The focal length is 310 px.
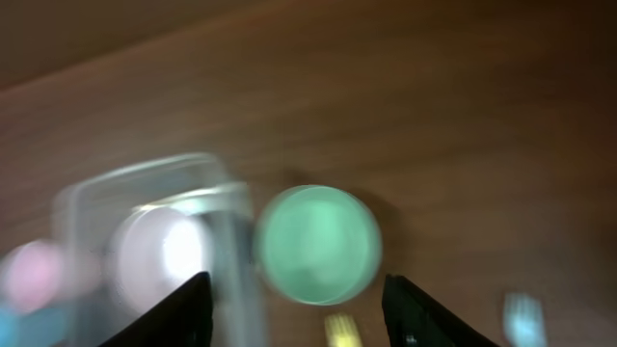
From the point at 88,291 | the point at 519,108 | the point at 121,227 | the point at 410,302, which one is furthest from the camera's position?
the point at 121,227

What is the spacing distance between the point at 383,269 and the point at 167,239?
0.263 m

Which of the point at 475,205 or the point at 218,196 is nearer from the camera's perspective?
the point at 475,205

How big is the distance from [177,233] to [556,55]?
0.496 metres

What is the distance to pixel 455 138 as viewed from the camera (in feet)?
1.174

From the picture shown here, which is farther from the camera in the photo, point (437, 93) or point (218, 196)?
point (218, 196)

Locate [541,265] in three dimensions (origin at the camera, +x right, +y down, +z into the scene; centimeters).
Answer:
(23.8, 9.4, 31.3)

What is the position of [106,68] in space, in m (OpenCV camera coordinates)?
(-0.320, -0.166, 0.498)

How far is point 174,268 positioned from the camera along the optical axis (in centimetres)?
38.3

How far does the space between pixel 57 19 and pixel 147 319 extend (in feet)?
1.784

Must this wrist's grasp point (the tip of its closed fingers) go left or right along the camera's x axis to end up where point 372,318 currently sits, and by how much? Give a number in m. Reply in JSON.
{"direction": "right", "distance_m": 0.073}

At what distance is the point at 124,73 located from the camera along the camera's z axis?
48.7 cm

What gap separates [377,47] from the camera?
40.3 cm

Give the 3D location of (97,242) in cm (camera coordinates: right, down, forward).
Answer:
(-23.1, 7.8, 34.5)

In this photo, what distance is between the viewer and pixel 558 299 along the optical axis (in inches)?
11.97

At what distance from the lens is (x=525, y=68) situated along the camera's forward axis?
1.171 ft

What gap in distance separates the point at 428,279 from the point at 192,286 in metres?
0.312

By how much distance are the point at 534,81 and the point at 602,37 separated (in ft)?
0.277

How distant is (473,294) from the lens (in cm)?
32.1

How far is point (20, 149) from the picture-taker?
0.502m

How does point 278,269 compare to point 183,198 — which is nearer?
point 278,269

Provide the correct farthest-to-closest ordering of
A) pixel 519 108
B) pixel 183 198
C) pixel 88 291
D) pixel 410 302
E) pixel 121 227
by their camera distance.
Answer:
pixel 183 198 > pixel 121 227 > pixel 519 108 > pixel 88 291 > pixel 410 302

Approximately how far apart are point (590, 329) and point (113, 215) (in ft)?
1.685

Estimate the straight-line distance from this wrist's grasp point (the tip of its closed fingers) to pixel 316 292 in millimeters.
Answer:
270

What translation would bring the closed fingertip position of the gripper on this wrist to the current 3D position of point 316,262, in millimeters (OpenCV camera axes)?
(13, 69, 265)

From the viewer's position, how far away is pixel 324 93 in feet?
1.330

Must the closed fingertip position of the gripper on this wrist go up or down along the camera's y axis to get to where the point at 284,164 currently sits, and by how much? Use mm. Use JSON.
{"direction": "up", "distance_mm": 45}
